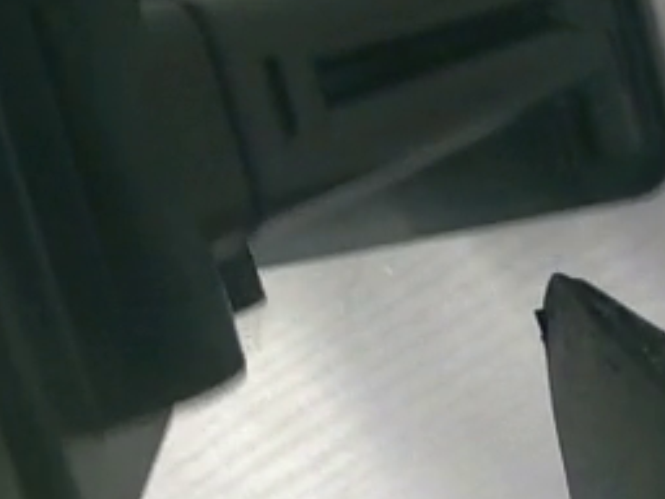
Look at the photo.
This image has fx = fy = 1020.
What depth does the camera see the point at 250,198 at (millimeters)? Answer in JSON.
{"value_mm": 103}

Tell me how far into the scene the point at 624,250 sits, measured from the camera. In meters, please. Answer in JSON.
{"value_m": 0.180}

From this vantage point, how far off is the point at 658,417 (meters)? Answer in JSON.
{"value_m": 0.101}

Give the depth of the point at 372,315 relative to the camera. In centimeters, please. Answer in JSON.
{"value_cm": 20.7}

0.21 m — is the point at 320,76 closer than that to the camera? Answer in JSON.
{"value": true}

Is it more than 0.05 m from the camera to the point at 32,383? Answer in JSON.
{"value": true}

